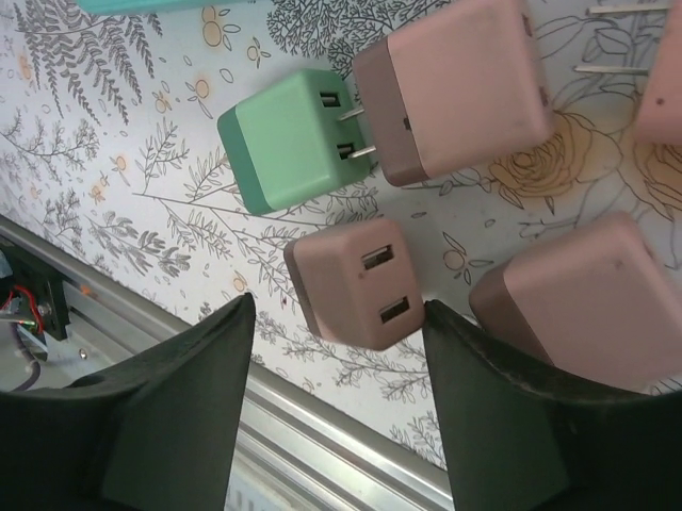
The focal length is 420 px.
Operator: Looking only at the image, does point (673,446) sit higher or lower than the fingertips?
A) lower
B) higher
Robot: A
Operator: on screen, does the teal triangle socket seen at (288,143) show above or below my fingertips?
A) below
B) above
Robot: B
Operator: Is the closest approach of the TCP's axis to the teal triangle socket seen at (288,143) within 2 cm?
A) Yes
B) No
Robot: B
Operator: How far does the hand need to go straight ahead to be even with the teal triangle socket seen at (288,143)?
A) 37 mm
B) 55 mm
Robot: A
